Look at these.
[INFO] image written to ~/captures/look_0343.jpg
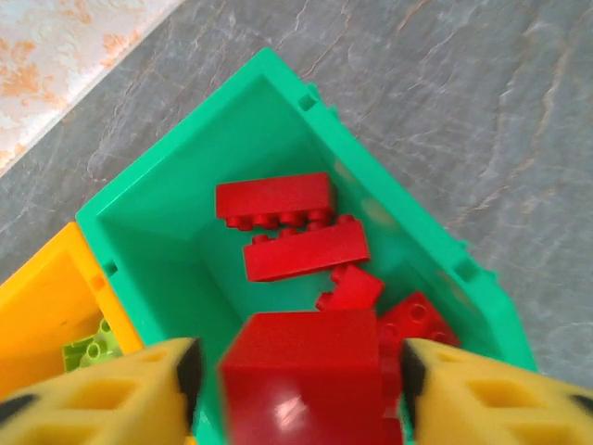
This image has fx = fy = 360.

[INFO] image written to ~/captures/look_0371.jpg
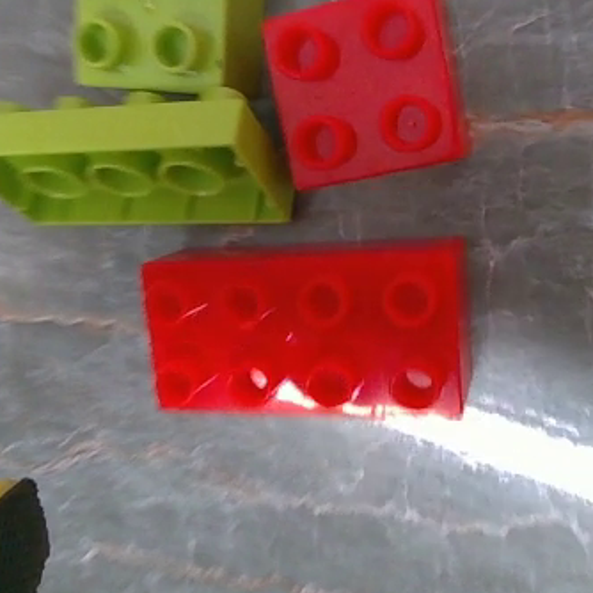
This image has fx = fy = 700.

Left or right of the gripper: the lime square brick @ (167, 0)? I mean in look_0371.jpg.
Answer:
left
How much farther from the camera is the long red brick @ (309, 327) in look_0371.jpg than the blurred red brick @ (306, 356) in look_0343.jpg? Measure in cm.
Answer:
4.5 centimeters
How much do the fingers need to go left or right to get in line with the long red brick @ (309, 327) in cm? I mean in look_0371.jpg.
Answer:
left by 0.8 centimeters
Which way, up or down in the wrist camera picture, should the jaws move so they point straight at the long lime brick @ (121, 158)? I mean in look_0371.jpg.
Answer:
up
